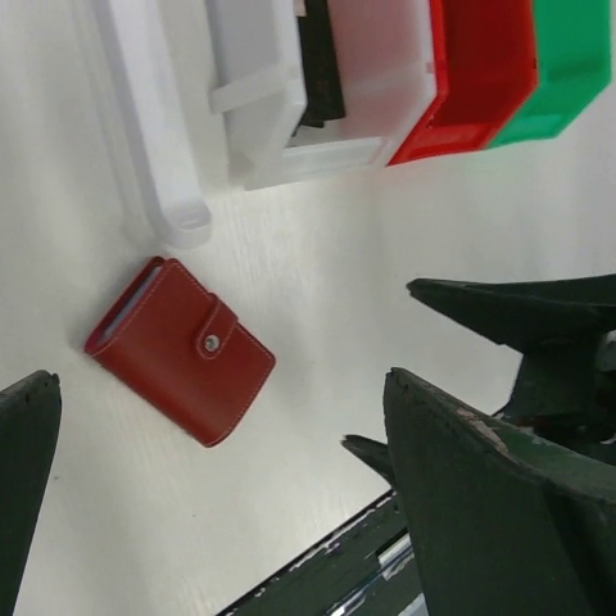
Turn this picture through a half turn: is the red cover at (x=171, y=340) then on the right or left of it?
right
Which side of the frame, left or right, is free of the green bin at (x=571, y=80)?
left
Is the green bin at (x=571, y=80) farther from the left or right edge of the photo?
left
